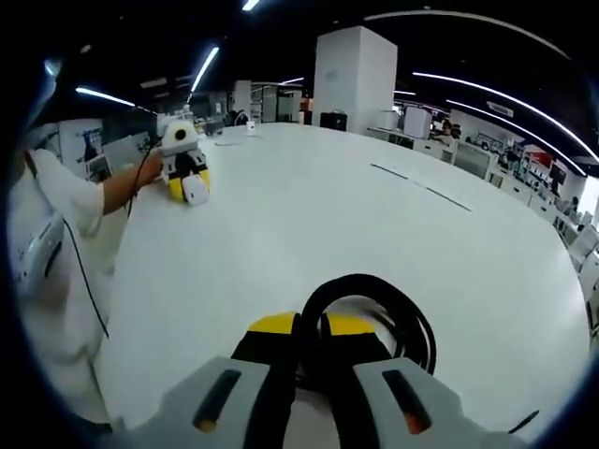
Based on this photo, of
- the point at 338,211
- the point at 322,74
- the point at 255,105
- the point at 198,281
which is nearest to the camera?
the point at 198,281

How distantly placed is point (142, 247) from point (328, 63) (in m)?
3.66

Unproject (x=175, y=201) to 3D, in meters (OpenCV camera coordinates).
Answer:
(-0.228, -0.047, 0.280)

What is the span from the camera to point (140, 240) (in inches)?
7.40

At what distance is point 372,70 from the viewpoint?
222.8 cm

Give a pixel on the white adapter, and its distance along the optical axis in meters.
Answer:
(196, 191), 0.262 meters

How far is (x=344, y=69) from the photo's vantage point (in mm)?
2303

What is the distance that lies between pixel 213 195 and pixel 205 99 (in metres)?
6.34

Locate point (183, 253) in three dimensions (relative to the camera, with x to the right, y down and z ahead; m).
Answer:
(-0.134, 0.025, 0.181)

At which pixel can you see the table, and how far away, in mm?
(299,224), 239 mm

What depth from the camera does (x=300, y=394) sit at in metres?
0.09

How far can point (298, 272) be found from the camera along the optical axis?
17.3 centimetres

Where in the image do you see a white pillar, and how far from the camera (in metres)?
(351,70), 2.223 metres

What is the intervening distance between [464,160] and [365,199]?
191.2cm

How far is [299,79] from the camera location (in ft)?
15.83

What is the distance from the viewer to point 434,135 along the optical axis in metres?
2.58

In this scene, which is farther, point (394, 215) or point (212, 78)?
point (212, 78)

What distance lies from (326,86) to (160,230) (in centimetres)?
351.0

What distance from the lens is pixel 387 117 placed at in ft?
7.33

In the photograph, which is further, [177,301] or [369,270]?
[369,270]
